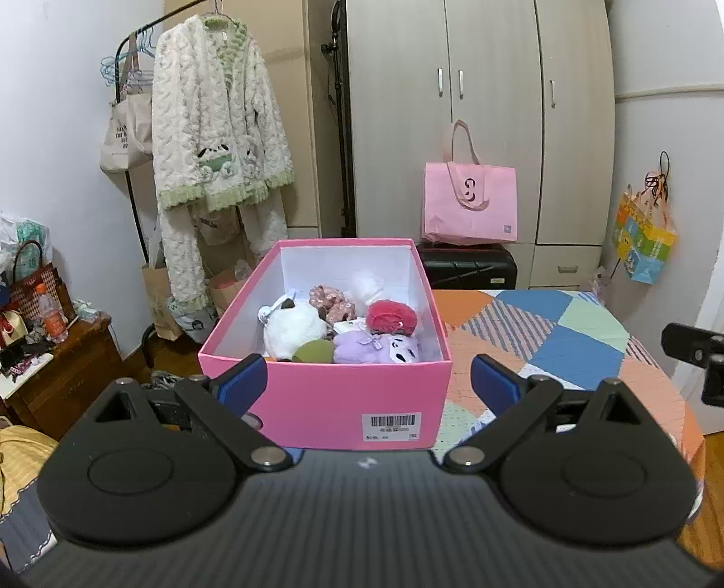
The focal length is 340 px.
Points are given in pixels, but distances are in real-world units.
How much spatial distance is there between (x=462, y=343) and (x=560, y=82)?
1.12 metres

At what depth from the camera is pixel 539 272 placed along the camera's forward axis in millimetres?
1259

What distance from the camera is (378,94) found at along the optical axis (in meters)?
1.03

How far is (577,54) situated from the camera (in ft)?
2.85

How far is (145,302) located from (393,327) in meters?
1.41

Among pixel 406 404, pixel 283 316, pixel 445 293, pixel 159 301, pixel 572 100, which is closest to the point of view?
pixel 406 404

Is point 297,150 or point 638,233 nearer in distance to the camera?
point 638,233

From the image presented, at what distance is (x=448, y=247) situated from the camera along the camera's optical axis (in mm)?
1129

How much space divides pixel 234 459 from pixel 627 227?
3.999 ft

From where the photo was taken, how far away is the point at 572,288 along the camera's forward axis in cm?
127.3

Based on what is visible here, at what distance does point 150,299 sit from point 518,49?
5.836 feet

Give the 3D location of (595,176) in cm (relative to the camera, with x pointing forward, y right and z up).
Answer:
(106.2, 90.5, 40.4)

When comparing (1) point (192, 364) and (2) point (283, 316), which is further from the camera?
(1) point (192, 364)

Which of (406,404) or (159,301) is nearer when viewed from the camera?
(406,404)

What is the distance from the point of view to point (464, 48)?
0.93 metres

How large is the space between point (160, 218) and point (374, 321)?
0.79m

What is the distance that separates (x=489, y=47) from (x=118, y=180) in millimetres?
1555

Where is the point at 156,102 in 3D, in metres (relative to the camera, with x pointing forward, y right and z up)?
(0.698, -0.571, 0.482)

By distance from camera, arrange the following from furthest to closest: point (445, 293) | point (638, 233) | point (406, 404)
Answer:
point (638, 233) > point (445, 293) > point (406, 404)

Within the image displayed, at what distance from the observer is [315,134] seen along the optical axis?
1.22m

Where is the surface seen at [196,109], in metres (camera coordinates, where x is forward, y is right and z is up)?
(0.776, -0.475, 0.475)

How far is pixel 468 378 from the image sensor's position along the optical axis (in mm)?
376

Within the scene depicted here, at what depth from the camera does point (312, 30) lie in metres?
1.07
